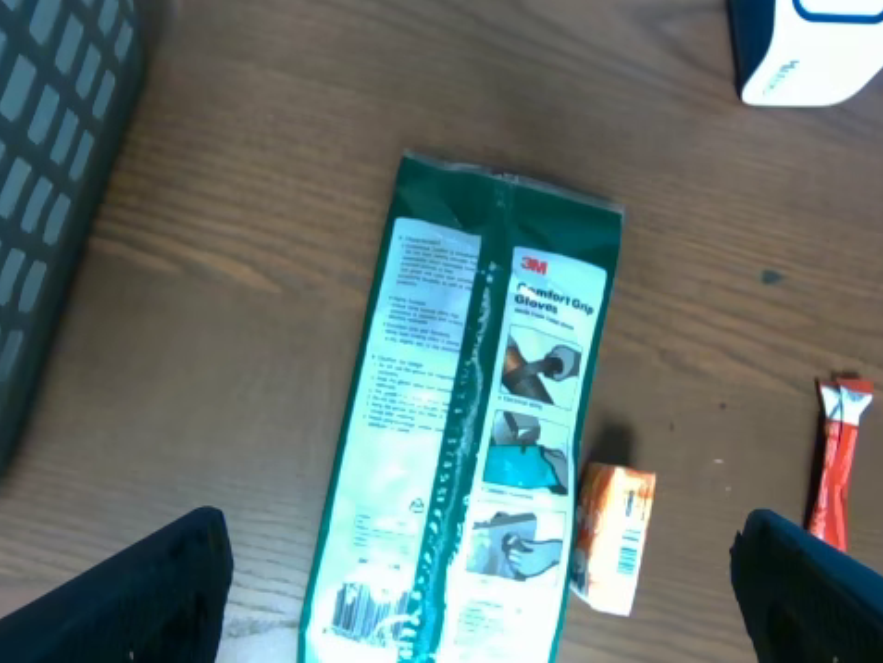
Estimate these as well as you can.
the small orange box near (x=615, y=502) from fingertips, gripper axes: Right by 3 in, then down by 6 in, then forward by 7 in.
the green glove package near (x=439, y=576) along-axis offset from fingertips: 6 in.
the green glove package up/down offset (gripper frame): Down by 7 in.
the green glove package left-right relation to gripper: Left.
